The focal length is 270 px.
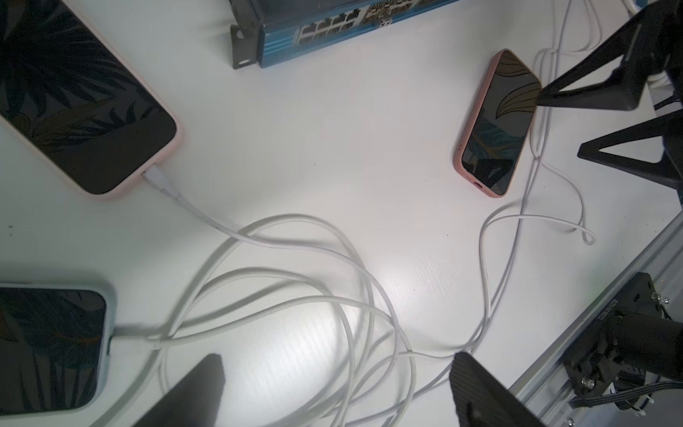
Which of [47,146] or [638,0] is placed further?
[638,0]

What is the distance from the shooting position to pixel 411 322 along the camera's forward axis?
0.258 metres

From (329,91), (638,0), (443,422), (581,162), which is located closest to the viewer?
(329,91)

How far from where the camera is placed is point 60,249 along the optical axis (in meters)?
0.168

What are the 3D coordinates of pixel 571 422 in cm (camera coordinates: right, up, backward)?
(27.8, -23.7, -32.9)

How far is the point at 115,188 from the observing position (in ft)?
0.566

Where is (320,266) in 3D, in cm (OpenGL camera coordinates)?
(-1.8, -4.3, -22.9)

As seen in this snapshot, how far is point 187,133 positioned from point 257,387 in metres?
0.189

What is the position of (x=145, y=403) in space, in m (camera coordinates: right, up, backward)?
(-0.135, -0.123, -0.181)

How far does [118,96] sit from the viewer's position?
17.5cm

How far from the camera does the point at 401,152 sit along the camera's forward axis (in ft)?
0.859

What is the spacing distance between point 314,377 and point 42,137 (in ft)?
0.803

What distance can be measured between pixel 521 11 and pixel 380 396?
0.438m

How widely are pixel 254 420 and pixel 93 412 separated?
0.343 feet

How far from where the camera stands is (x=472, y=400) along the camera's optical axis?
8.0 cm

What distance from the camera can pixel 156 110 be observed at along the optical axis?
182mm

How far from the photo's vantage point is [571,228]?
348 mm

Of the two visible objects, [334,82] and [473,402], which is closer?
[473,402]

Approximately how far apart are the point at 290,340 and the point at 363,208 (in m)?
0.121

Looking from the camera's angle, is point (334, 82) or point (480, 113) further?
point (480, 113)

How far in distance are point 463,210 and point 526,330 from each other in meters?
0.156

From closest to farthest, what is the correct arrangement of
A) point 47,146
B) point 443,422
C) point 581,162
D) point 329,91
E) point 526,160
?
point 47,146
point 329,91
point 443,422
point 526,160
point 581,162

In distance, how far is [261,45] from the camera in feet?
0.629
